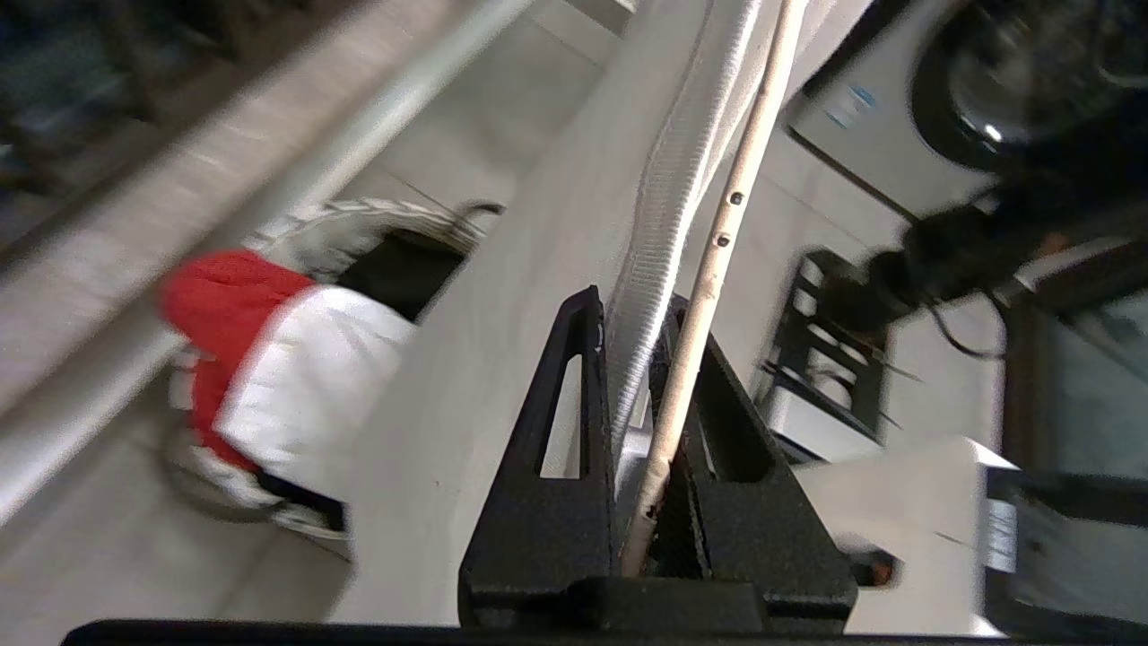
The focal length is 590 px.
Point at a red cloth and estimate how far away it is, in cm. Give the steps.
Location: (225, 292)
Opposite edges: (193, 427), (249, 251)
Size in the image = sqrt((249 - 193)^2 + (427 - 251)^2) = 185 px
True size: about 18.3 cm
Depth = focal length * true size / size in the image = 590 * 18.3 / 185 = 58.4 cm
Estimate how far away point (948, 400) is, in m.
1.401
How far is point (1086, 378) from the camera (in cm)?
138.9
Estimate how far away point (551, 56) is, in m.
1.476
